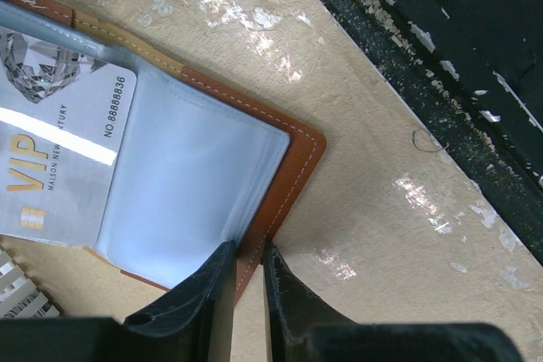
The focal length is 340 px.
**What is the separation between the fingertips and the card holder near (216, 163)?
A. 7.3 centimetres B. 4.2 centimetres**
B

